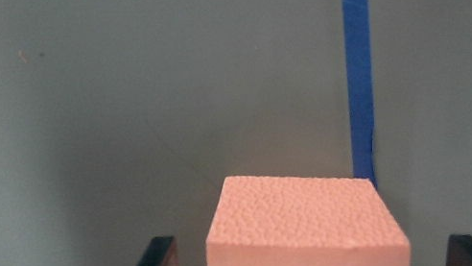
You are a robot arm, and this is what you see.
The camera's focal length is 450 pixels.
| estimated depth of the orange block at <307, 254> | 13 cm |
